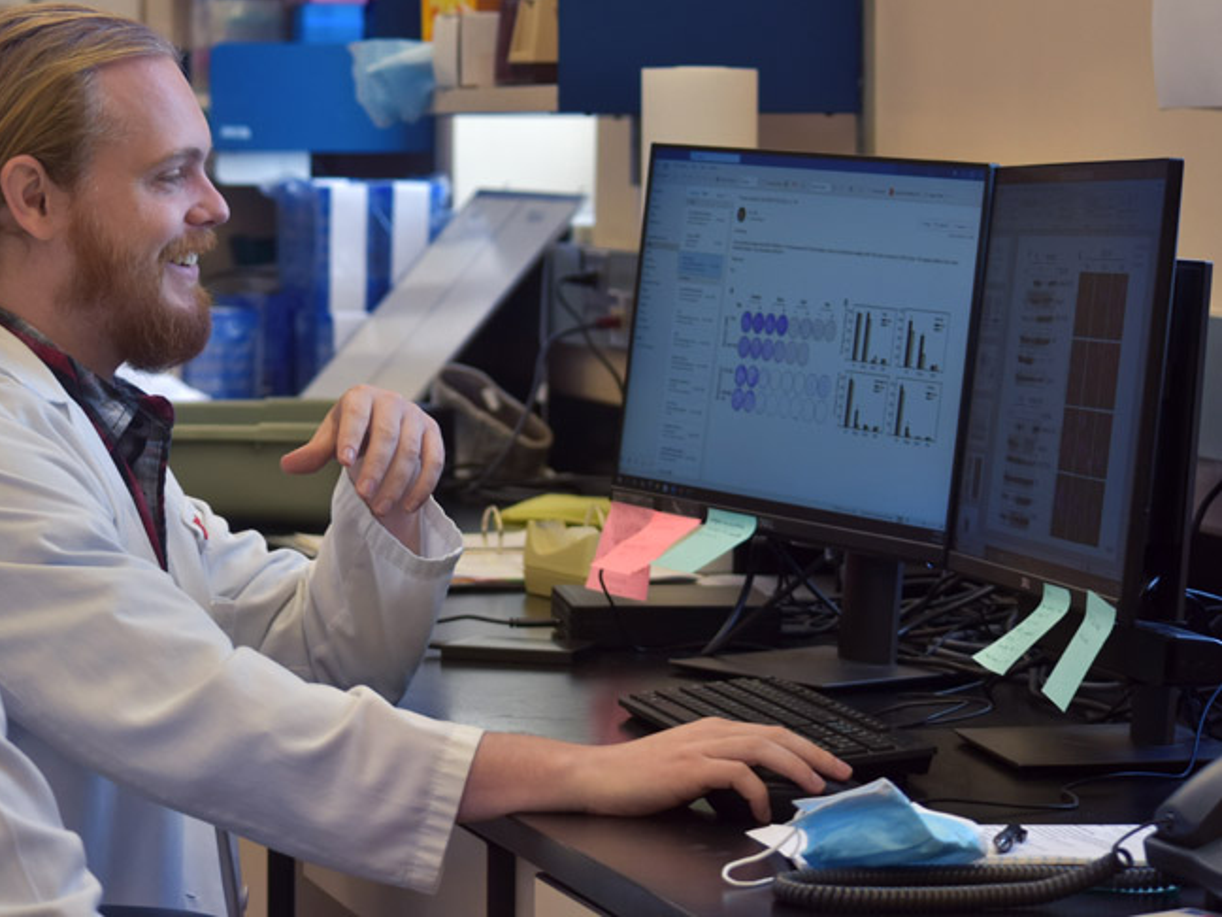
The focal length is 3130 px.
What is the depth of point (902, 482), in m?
2.655
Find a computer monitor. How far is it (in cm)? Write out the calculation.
Position in the image: (806, 365)
Edge pixels: (791, 153), (832, 685)
Span in the image = sqrt((832 - 791)**2 + (685 - 153)**2) = 534 px
Physical span ~ 46.7 cm
Depth = focal length * physical span / span in the image = 3130 * 46.7 / 534 = 273.7 cm
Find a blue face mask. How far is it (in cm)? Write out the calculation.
Position in the image: (881, 831)
Edge pixels: (792, 823), (985, 844)
Span in the image = sqrt((985 - 792)**2 + (844 - 823)**2) = 194 px
Physical span ~ 13.6 cm
Depth = focal length * physical span / span in the image = 3130 * 13.6 / 194 = 219.4 cm
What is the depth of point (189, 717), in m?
2.364
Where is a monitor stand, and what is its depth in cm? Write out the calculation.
Position in the image: (853, 644)
Edge pixels: (683, 668), (896, 621)
Span in the image = sqrt((896 - 683)**2 + (668 - 621)**2) = 218 px
Physical span ~ 19.1 cm
Depth = focal length * physical span / span in the image = 3130 * 19.1 / 218 = 274.2 cm
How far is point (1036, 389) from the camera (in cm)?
253.1
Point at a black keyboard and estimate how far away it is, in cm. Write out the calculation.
Position in the image: (787, 712)
Edge pixels: (628, 693), (934, 750)
Span in the image = sqrt((934 - 628)**2 + (750 - 693)**2) = 311 px
Physical span ~ 25.0 cm
Depth = focal length * physical span / span in the image = 3130 * 25.0 / 311 = 251.6 cm
